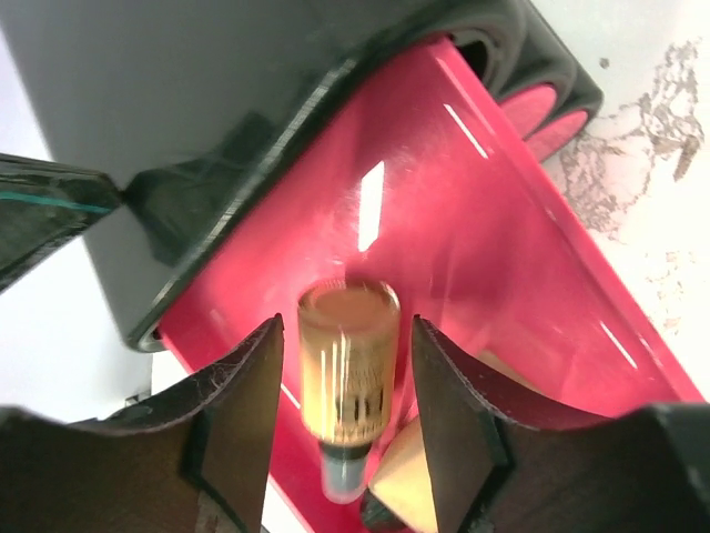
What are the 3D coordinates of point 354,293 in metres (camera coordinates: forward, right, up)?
(0.158, 0.001, -0.009)

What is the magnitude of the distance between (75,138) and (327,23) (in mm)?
143

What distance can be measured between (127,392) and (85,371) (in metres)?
0.083

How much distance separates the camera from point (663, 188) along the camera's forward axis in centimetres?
20.7

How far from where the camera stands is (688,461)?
0.105 feet

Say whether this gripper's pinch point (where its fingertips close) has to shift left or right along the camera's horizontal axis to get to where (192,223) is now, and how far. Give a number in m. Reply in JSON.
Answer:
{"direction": "left", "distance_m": 0.048}

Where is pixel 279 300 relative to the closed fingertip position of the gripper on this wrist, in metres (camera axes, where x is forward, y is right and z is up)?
(0.045, -0.031, 0.006)

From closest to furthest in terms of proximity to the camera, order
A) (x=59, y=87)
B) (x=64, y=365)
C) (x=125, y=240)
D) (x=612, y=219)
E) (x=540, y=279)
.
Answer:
1. (x=540, y=279)
2. (x=125, y=240)
3. (x=59, y=87)
4. (x=612, y=219)
5. (x=64, y=365)

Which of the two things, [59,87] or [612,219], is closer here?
[59,87]

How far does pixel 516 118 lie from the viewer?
0.514ft

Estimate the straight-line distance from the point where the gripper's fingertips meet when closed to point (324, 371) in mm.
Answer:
16

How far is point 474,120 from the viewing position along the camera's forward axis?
10.7cm

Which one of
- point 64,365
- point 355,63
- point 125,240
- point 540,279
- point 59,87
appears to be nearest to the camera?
point 355,63

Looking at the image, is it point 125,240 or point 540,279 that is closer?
point 540,279

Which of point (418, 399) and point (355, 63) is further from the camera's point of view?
point (418, 399)

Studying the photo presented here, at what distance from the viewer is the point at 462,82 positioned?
0.099 m

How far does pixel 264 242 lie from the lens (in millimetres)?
184

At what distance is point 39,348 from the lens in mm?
512

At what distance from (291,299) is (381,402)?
64mm

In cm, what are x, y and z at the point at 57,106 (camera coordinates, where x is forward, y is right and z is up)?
(19.2, -13.2, 7.2)

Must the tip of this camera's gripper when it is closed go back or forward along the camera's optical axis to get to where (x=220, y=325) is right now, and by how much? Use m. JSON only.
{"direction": "forward", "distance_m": 0.061}

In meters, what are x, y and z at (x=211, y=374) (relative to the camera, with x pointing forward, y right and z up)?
(0.096, -0.031, -0.024)

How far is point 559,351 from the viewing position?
0.443 ft

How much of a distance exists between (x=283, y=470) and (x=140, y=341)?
0.087 meters

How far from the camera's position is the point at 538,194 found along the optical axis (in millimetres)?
101

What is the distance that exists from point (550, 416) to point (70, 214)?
0.154 meters

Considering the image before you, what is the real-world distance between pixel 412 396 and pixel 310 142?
110mm
